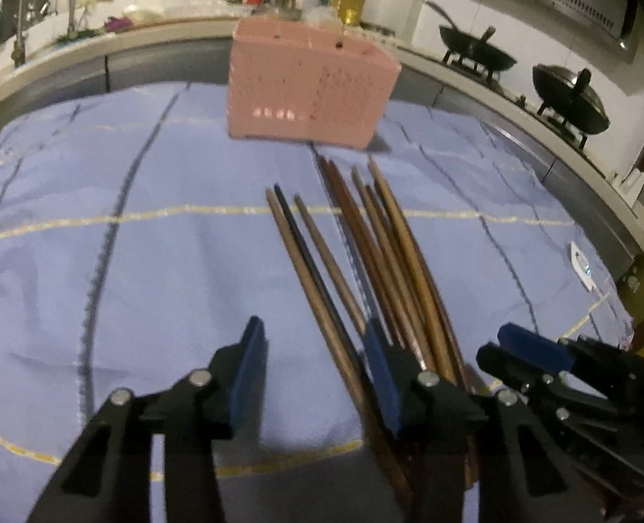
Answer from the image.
Q1. Let me check the distance from the blue cloth located at (130, 270) to the pink perforated basket located at (309, 95). Reply in plain English.
A1. The pink perforated basket located at (309, 95) lies at a distance from the blue cloth located at (130, 270) of about 20.8 cm.

Q2. Let me check the distance from the point at (491, 347) to the point at (304, 236). Reply in plain English.
A2. The point at (304, 236) lies at a distance from the point at (491, 347) of about 13.7 cm.

Q3. Let me check the distance from the point at (302, 294) to the point at (480, 78). Reply in plain English.
A3. The point at (480, 78) lies at a distance from the point at (302, 294) of about 101.0 cm.

Q4. Let me check the distance from the point at (360, 356) to the point at (360, 391). Reply in plain English.
A4. The point at (360, 391) lies at a distance from the point at (360, 356) of about 2.1 cm.

Q5. Please report the distance between the lens and the blue cloth located at (130, 270). Reply in plain English.
A5. From the viewpoint of this photo, the blue cloth located at (130, 270) is 13.1 cm away.

